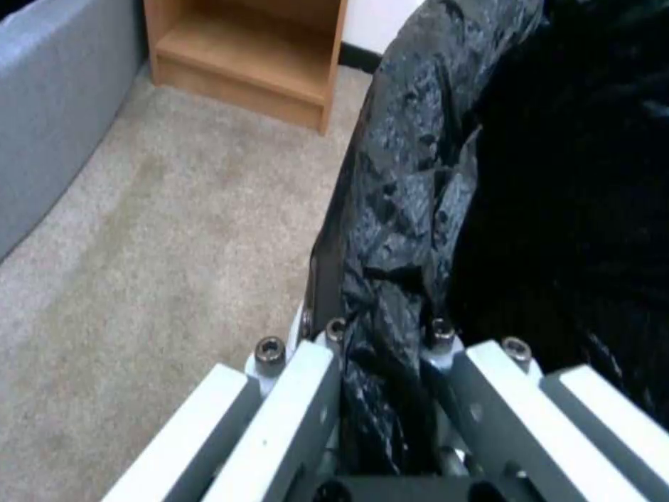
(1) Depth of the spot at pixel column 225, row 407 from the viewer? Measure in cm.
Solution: 7.6cm
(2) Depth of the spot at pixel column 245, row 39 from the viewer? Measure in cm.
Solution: 83.5cm
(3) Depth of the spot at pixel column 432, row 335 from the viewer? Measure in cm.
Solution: 10.1cm
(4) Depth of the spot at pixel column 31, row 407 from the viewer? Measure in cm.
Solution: 38.5cm
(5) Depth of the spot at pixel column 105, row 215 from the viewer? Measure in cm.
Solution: 54.6cm
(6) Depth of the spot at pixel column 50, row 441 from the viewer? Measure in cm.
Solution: 37.2cm
